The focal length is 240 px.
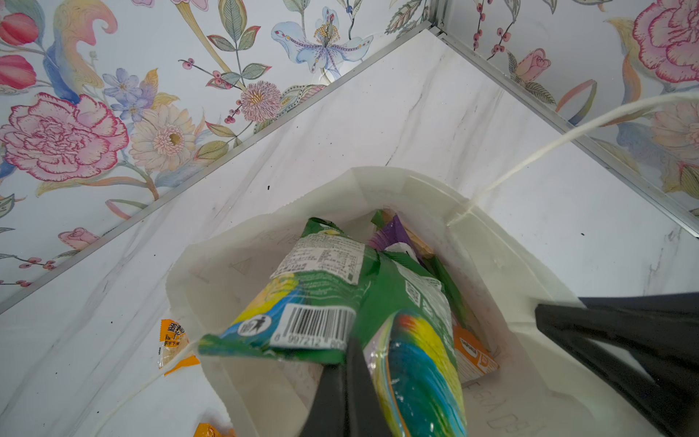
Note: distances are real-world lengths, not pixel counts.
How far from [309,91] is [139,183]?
401 mm

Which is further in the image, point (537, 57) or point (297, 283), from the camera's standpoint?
point (537, 57)

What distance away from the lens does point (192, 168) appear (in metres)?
0.540

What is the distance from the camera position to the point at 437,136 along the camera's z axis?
18.56 inches

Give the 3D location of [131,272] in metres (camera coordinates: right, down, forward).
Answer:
(-0.407, 0.107, 0.465)

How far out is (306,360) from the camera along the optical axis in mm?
79

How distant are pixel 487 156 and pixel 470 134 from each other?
0.052m

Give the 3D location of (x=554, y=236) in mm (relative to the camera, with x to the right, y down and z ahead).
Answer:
(325, 35, 382)

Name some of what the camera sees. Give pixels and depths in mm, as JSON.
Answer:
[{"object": "green packet", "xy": [416, 378], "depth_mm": 93}]

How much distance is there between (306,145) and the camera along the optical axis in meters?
0.508

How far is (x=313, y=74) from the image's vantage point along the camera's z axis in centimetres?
55.6

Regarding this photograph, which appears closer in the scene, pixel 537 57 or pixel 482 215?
pixel 482 215

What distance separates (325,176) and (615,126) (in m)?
0.525

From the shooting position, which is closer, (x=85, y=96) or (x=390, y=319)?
(x=390, y=319)

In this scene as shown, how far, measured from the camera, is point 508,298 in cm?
15.4

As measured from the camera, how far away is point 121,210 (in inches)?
20.24

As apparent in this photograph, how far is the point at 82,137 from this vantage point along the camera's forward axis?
393mm

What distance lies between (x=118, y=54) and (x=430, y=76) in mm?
538
